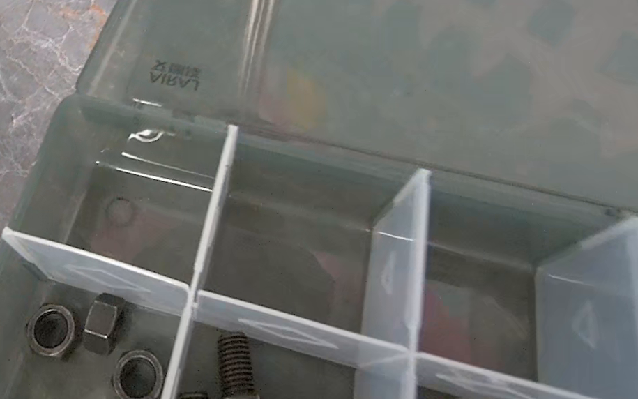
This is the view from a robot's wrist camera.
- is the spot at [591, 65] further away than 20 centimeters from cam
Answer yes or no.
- Yes.
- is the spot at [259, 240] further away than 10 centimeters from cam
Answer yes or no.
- Yes.
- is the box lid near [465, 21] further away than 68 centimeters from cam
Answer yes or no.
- No.
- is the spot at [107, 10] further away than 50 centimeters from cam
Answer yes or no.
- No.
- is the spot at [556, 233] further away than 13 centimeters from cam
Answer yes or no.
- Yes.
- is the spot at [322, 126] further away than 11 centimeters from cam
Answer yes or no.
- Yes.
